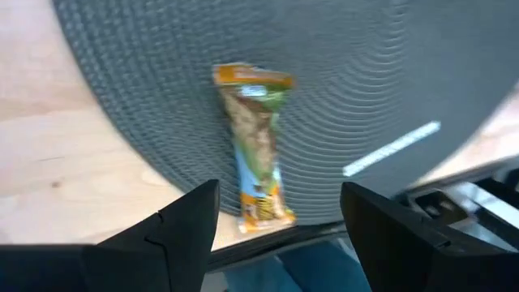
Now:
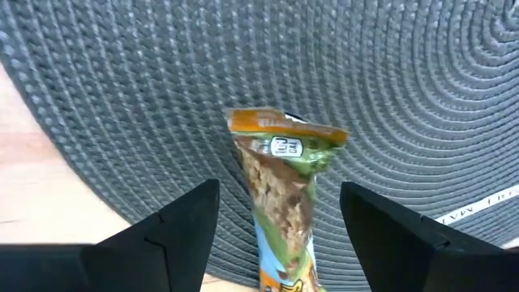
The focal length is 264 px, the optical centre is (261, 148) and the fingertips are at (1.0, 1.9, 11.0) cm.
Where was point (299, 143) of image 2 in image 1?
[263, 87]
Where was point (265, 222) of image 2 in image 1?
[242, 145]
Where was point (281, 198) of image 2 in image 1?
[253, 125]
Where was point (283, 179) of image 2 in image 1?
[253, 112]
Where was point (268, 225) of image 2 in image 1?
[245, 148]
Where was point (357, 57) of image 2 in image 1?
[300, 32]
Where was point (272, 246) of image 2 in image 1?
[248, 164]
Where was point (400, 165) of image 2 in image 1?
[335, 110]
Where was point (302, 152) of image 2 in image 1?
[264, 93]
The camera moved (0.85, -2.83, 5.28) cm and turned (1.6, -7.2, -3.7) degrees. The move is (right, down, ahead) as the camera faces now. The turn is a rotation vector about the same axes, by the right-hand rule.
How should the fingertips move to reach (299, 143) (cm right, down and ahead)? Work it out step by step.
Match in image 1: (263, 87)
Lens distortion: small
Without the rotation = (263, 87) rotated by (-1.6, 7.2, 3.7) degrees = (300, 95)
Shift in y = 95 - 143 = -48 px
Pixels from centre = 95 - 148 = -53 px
Depth = (focal length · move down - pixels from centre · move ahead) / shift = (264 · (-2.83) - (-53) · 5.28) / (-48) = (-747.12 - (-279.84)) / (-48) = -467.28 / (-48) = 9.7 cm
Right of the camera = (x - centre x) · depth / focal length = (299 - 261) · 9.7 / 264 = 1.4 cm
Down from the camera = (y - centre y) · depth / focal length = (143 - 148) · 9.7 / 264 = -0.2 cm
Offset = (right, down, depth) - fingertips = (1.4, -0.2, 9.7) - (1.0, 1.9, 11.0) = (0.4, -2.1, -1.3) cm
Between the fingers? no
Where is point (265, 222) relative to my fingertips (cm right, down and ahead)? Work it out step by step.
Match in image 1: (242, 145)
Lens distortion: small
Without the rotation = (242, 145) rotated by (-1.6, 7.2, 3.7) degrees = (275, 152)
Shift in y = 152 - 222 = -70 px
Pixels from centre = 152 - 148 = 4 px
Depth = (focal length · move down - pixels from centre · move ahead) / shift = (264 · (-2.83) - 4 · 5.28) / (-70) = (-747.12 - 21.12) / (-70) = -768.24 / (-70) = 11.0 cm
Right of the camera = (x - centre x) · depth / focal length = (265 - 261) · 11.0 / 264 = 0.2 cm
Down from the camera = (y - centre y) · depth / focal length = (222 - 148) · 11.0 / 264 = 3.1 cm
Offset = (right, down, depth) - fingertips = (0.2, 3.1, 11.0) - (1.0, 1.9, 11.0) = (-0.8, 1.2, 0.0) cm
Between the fingers? maybe
